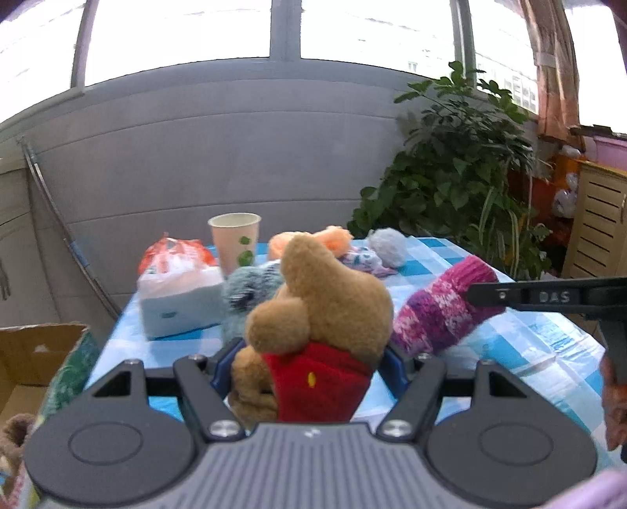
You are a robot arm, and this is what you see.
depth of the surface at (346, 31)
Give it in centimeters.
74.8 cm

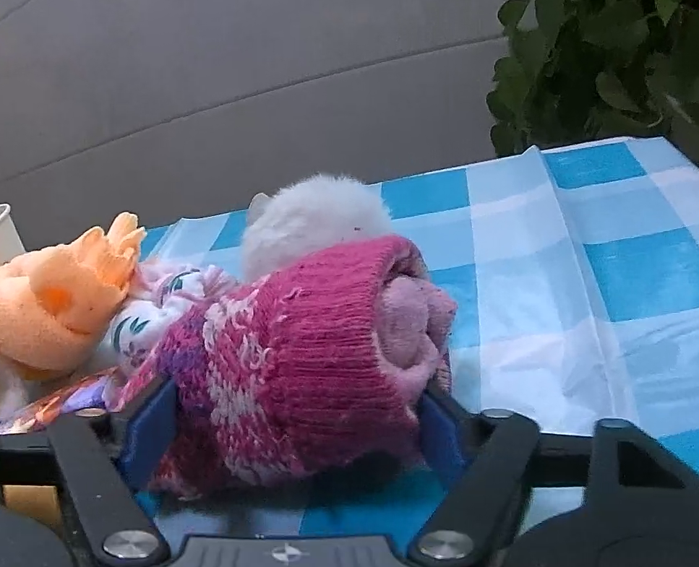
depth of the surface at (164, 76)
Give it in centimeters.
73.4 cm

